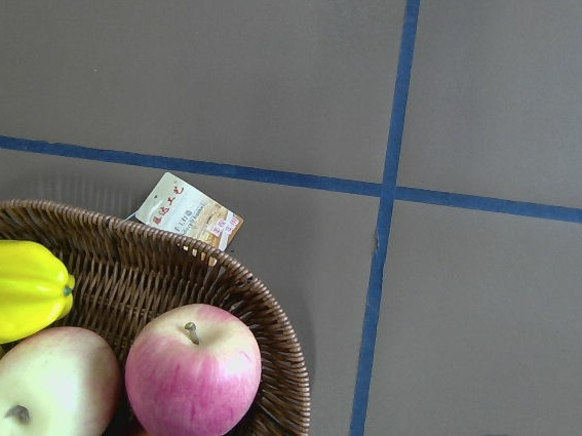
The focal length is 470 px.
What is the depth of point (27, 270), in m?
0.312
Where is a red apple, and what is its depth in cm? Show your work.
Pixel: (193, 361)
Endpoints: (125, 369), (260, 369)
Size in pixels = 260 - 125 = 135 px
Actual size ≈ 8.0 cm
Depth = focal length * actual size / size in pixels = 470 * 8.0 / 135 = 27.9 cm
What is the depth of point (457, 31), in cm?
35.4
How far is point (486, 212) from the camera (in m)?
0.345
